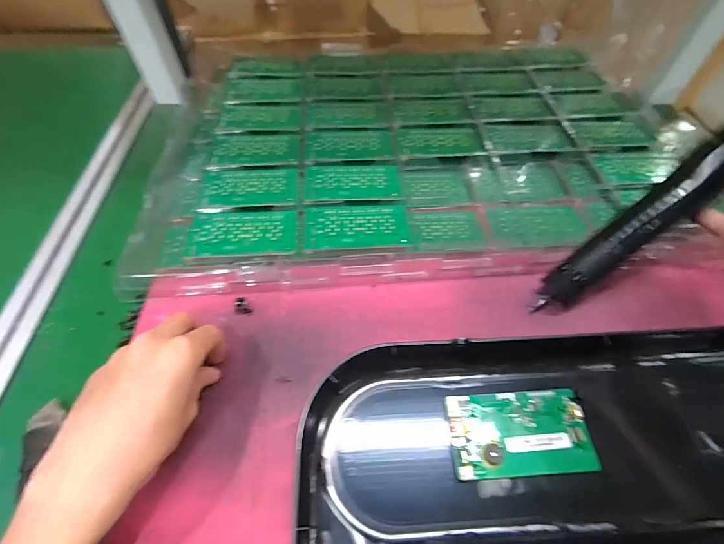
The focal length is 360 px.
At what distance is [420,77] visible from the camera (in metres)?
0.553

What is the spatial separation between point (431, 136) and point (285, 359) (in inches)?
13.09

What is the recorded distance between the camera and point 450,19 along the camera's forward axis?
5.299 feet

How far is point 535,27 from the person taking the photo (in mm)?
1175

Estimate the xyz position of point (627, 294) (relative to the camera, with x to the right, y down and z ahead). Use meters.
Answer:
(0.269, 0.023, 0.363)

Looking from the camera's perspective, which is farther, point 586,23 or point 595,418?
point 586,23

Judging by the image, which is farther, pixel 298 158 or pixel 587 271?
pixel 298 158

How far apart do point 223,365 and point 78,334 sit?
15.2 cm

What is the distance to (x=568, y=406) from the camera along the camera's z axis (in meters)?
0.292

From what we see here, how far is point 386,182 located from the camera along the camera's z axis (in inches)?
16.57

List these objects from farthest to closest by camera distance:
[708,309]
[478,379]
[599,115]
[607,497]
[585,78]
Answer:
[585,78] > [599,115] > [607,497] > [708,309] > [478,379]

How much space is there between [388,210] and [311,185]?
9.4 cm

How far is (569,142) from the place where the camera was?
1.503 ft

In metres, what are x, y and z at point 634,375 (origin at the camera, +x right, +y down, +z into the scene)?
(0.289, 0.110, 0.378)

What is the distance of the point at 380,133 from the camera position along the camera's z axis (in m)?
0.474

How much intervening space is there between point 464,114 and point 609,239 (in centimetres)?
27.7

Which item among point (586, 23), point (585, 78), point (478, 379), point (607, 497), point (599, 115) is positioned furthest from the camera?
point (586, 23)

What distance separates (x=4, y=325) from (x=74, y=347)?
75 mm

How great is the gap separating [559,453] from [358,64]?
58.0 cm

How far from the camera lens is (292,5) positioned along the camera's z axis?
93.2 cm

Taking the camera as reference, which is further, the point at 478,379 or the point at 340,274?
the point at 340,274

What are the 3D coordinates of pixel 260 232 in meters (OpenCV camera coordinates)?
(-0.105, -0.041, 0.376)

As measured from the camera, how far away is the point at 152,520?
0.260 meters
